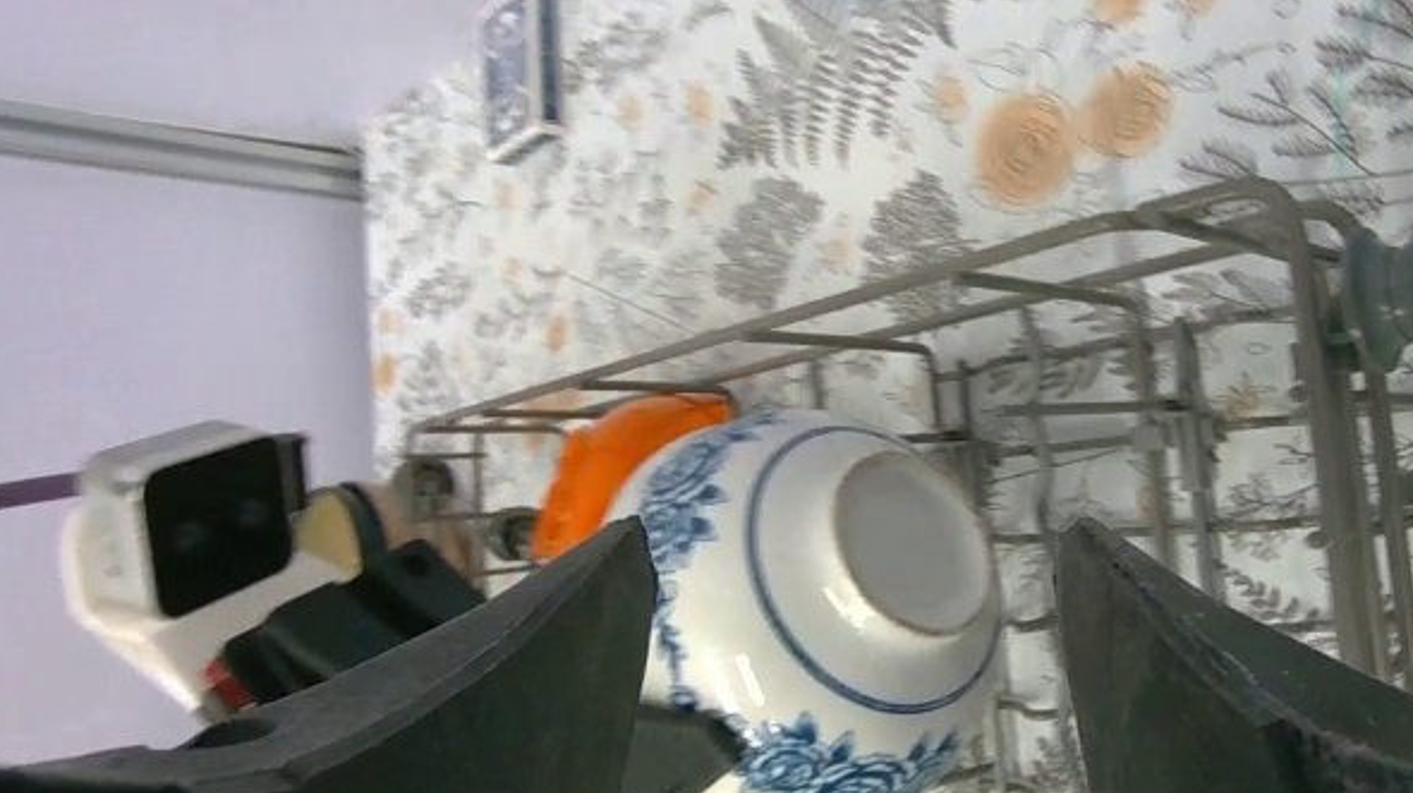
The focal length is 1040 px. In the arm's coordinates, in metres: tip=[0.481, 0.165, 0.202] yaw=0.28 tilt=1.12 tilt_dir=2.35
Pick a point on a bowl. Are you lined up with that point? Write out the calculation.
Bowl: at (829, 595)
Going straight down, the gripper lands at: (1351, 494)
Gap right in the image ~ -0.064 m
Gap up in the image ~ -0.019 m
Image right, in the arm's axes = (cos(yaw), sin(yaw)) = (cos(0.28), sin(0.28)) = (0.961, 0.276)
Image up, in the arm's axes = (-sin(yaw), cos(yaw)) = (-0.276, 0.961)
Move = gap right * image right + gap up * image up = -0.064 * (0.961, 0.276) + (-0.019) * (-0.276, 0.961) = (-0.056, -0.036) m
New position = tip + move = (0.481, 0.165) + (-0.056, -0.036) = (0.425, 0.129) m
Length of the move = sqrt((-0.056)**2 + (-0.036)**2) = 0.067 m
Lined up (within 0.02 m)? 0.067 >= 0.02, so no
